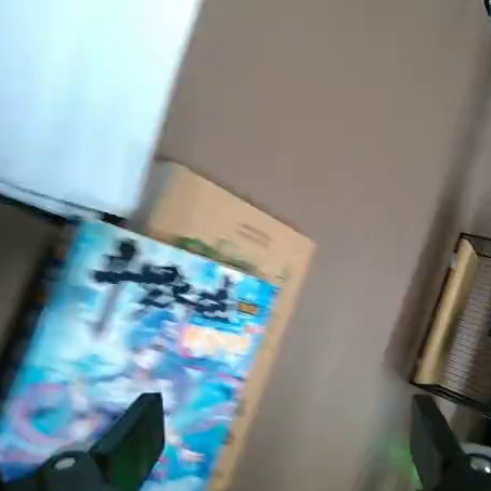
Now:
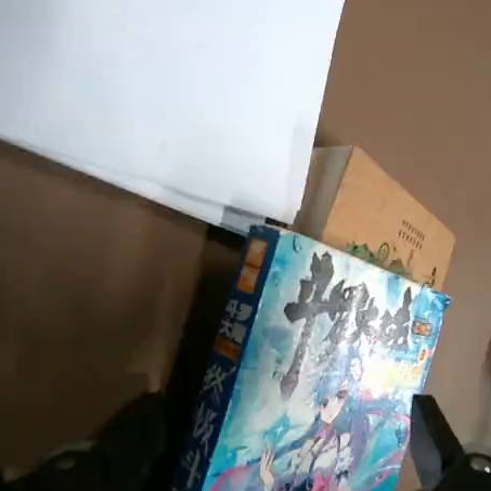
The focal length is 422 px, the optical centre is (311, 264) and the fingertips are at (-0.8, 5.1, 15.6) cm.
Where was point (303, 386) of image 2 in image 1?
[115, 335]
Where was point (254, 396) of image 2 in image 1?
[62, 333]
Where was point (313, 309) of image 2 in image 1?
[123, 278]
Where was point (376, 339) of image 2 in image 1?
[193, 310]
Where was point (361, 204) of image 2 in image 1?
[191, 208]
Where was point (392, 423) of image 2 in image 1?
[216, 380]
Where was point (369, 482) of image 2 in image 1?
[193, 426]
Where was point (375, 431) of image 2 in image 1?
[197, 384]
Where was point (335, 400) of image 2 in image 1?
[150, 351]
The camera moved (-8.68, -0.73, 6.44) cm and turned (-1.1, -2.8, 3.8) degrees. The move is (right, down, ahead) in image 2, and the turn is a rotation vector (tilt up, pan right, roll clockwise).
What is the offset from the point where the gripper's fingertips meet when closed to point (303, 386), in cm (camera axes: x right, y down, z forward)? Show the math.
Match in image 1: (115, 335)
Lens distortion: small
With the camera's turn undone = (115, 335) rotated by (1.1, 2.8, -3.8) degrees = (145, 337)
Shift in x = 145 - 303 = -158 px
Pixels from centre = 145 - 311 = -166 px
Depth = (focal length * move right - pixels from centre * move ahead) / shift = (422 * (-8.68) - (-166) * 6.44) / (-158) = (-3662.96 - (-1069.04)) / (-158) = -2593.92 / (-158) = 16.4 cm
Right of the camera = (x - centre x) * depth / focal length = (303 - 311) * 16.4 / 422 = -0.3 cm
Down from the camera = (y - centre y) * depth / focal length = (386 - 264) * 16.4 / 422 = 4.7 cm
Offset = (right, down, depth) - fingertips = (-0.3, 4.7, 16.4) - (-0.8, 5.1, 15.6) = (0.5, -0.4, 0.8) cm
Between the fingers? maybe
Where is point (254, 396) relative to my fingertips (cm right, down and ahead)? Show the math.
Match in image 1: (62, 333)
Lens distortion: small
With the camera's turn undone = (62, 333) rotated by (1.1, 2.8, -3.8) degrees = (94, 338)
Shift in x = 94 - 254 = -160 px
Pixels from centre = 94 - 311 = -217 px
Depth = (focal length * move right - pixels from centre * move ahead) / shift = (422 * (-8.68) - (-217) * 6.44) / (-160) = (-3662.96 - (-1397.48)) / (-160) = -2265.48 / (-160) = 14.2 cm
Right of the camera = (x - centre x) * depth / focal length = (254 - 311) * 14.2 / 422 = -1.9 cm
Down from the camera = (y - centre y) * depth / focal length = (396 - 264) * 14.2 / 422 = 4.4 cm
Offset = (right, down, depth) - fingertips = (-1.9, 4.4, 14.2) - (-0.8, 5.1, 15.6) = (-1.1, -0.7, -1.4) cm
Between the fingers? yes
